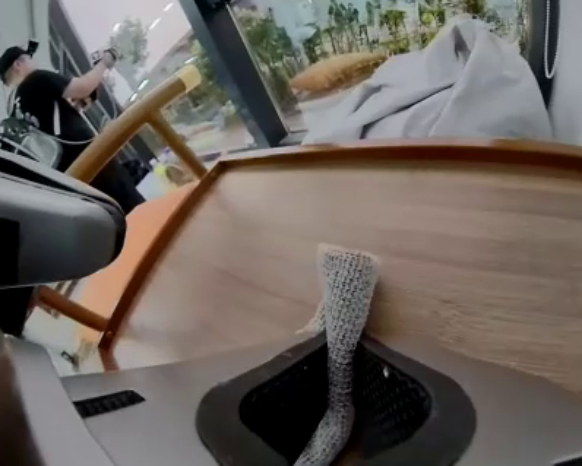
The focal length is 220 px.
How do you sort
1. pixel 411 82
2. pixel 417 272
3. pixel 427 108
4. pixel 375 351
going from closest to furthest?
1. pixel 375 351
2. pixel 417 272
3. pixel 427 108
4. pixel 411 82

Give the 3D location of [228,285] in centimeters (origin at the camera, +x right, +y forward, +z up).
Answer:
(-4.9, 17.2, -4.0)

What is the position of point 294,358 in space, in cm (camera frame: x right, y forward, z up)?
(0.0, 7.9, -4.8)

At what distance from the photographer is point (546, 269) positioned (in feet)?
0.210

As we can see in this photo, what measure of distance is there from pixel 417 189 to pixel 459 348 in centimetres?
10.3

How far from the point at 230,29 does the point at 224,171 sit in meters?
0.685

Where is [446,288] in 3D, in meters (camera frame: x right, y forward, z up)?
(0.077, 0.092, -0.029)

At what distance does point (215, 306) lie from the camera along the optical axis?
6.56 inches

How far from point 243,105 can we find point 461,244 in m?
0.851

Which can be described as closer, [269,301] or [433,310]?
[433,310]

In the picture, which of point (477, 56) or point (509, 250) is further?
point (477, 56)

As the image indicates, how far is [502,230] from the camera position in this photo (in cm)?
8.8

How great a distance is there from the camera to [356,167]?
0.576 ft

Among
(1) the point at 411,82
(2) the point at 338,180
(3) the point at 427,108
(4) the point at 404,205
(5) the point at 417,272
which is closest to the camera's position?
(5) the point at 417,272

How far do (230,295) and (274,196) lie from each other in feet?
0.316

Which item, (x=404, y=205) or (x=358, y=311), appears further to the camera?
(x=404, y=205)

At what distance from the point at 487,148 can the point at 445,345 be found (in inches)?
5.13

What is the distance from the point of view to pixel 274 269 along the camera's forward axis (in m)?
0.158

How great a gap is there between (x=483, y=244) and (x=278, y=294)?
12.7 cm

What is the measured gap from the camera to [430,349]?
3.21 inches

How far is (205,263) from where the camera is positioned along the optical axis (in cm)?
20.3

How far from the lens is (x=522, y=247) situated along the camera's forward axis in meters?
0.077

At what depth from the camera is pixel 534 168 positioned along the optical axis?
8.9cm
